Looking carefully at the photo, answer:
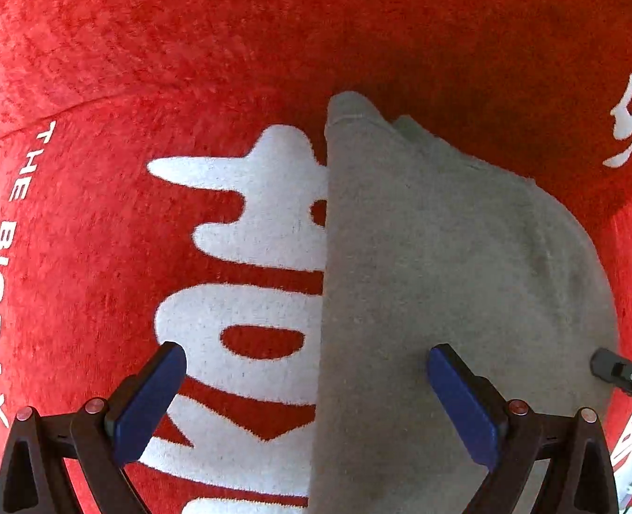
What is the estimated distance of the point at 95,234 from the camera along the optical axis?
0.158m

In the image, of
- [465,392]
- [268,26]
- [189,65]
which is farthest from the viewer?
[189,65]

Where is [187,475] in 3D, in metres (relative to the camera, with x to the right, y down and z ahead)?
(-0.077, 0.133, 0.126)

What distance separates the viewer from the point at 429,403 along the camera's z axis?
0.114 meters

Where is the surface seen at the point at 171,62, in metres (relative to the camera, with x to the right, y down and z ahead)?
(-0.083, -0.115, 0.126)

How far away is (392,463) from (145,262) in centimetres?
17.5

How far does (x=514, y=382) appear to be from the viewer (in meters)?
0.123

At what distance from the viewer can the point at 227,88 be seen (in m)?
0.165

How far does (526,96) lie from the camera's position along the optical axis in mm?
124

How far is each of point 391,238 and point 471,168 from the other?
0.096 m

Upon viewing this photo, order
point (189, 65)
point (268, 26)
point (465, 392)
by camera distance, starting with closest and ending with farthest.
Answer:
1. point (465, 392)
2. point (268, 26)
3. point (189, 65)

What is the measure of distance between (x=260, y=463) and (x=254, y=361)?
2.50 inches

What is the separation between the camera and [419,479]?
10.3cm

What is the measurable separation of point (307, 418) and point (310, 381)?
0.072ft

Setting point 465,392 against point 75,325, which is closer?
point 465,392

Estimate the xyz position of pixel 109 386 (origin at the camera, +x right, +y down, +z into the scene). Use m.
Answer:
(-0.130, 0.082, 0.135)

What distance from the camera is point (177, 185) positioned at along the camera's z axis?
0.562 ft

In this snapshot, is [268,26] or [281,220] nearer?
[268,26]

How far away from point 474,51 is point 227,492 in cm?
28.4

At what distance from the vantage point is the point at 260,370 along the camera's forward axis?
0.484 ft

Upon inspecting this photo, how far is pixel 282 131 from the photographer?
0.611 ft

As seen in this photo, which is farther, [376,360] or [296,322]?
[296,322]

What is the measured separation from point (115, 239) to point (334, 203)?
14.3 centimetres
